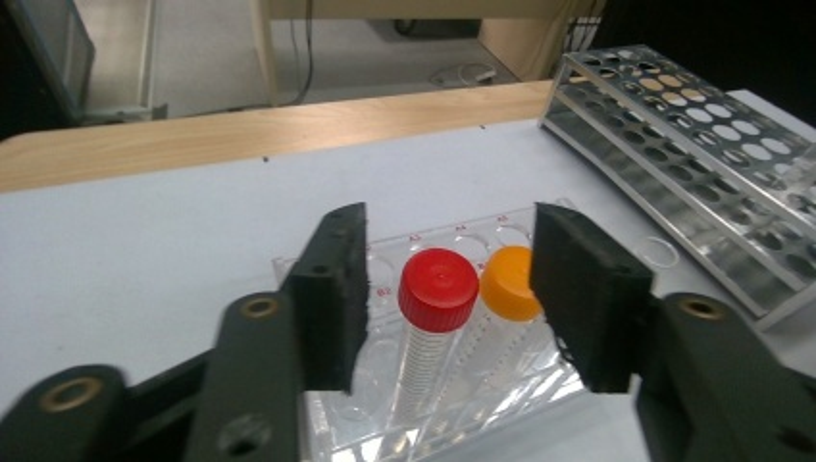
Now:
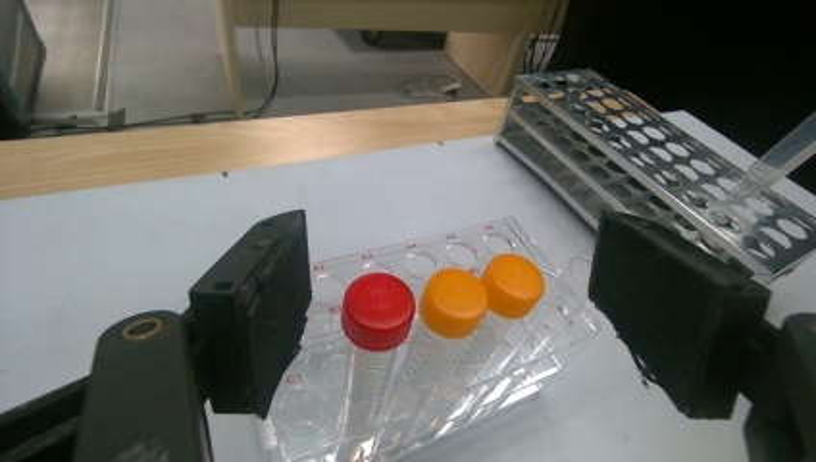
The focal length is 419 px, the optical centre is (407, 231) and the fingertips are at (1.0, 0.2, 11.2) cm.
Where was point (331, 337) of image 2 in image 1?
[380, 321]
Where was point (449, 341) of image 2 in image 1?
[510, 324]
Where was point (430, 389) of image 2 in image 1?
[482, 378]
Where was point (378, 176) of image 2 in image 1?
[419, 160]
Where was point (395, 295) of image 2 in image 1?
[457, 272]
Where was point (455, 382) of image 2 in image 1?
[508, 370]
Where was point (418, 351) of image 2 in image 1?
[475, 335]
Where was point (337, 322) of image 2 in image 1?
[386, 305]
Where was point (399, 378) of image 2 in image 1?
[451, 364]
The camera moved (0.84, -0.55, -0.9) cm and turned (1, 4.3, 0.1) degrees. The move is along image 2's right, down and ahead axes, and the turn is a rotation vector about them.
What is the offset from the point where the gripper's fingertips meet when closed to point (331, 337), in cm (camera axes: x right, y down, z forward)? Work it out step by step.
Match in image 1: (380, 321)
Lens distortion: small
Without the rotation = (380, 321) rotated by (-1, -4.3, -0.1) degrees = (348, 329)
Parallax in x = 348 − 331 = 17 px
Pixels from centre = 348 − 407 = -59 px
Depth = (focal length × move right − pixels from centre × move ahead) ÷ parallax = (419 × 0.84 − (-59) × (-0.9)) ÷ 17 = (351.96 − 53.1) ÷ 17 = 298.86 ÷ 17 = 17.6 cm
Right of the camera = (x − centre x) × depth ÷ focal length = (331 − 407) × 17.6 ÷ 419 = -3.2 cm
Down from the camera = (y − centre y) × depth ÷ focal length = (337 − 231) × 17.6 ÷ 419 = 4.5 cm
Offset = (right, down, depth) − fingertips = (-3.2, 4.5, 17.6) − (1.0, 0.2, 11.2) = (-4.2, 4.3, 6.4) cm
If I closed now, would that point be between the fingertips? no
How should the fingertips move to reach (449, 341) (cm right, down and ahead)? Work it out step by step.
Match in image 1: (510, 324)
Lens distortion: small
Without the rotation = (510, 324) rotated by (-1, -4.3, -0.1) degrees = (478, 330)
Parallax in x = 478 − 449 = 29 px
Pixels from centre = 478 − 407 = 71 px
Depth = (focal length × move right − pixels from centre × move ahead) ÷ parallax = (419 × 0.84 − 71 × (-0.9)) ÷ 29 = (351.96 − (-63.9)) ÷ 29 = 415.86 ÷ 29 = 14.3 cm
Right of the camera = (x − centre x) × depth ÷ focal length = (449 − 407) × 14.3 ÷ 419 = 1.4 cm
Down from the camera = (y − centre y) × depth ÷ focal length = (341 − 231) × 14.3 ÷ 419 = 3.8 cm
Offset = (right, down, depth) − fingertips = (1.4, 3.8, 14.3) − (1.0, 0.2, 11.2) = (0.4, 3.6, 3.1) cm
If I closed now, would that point be between the fingertips? no
